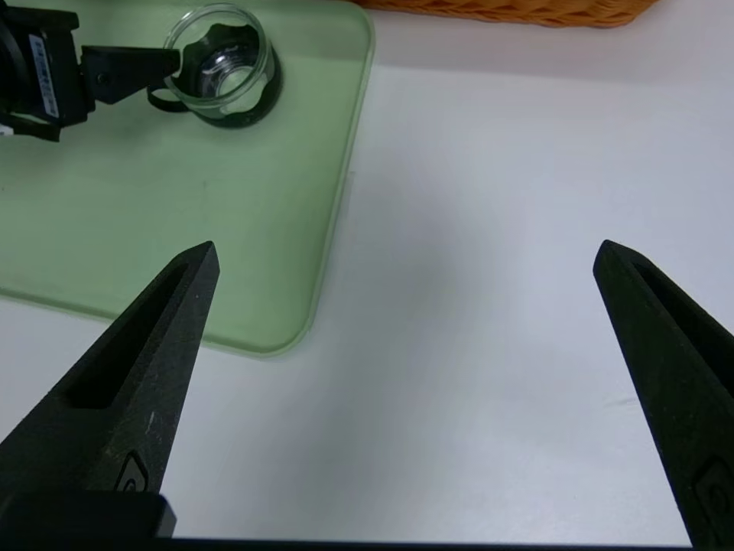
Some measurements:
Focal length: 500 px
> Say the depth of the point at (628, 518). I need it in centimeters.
About 28.1 centimeters.
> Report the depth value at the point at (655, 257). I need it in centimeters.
About 30.9 centimeters.
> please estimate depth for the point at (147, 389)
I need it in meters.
About 0.079 meters.
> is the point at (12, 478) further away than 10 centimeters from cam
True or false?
False.
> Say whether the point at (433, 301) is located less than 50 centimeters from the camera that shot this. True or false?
True.
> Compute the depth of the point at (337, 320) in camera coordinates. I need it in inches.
About 13.2 inches.
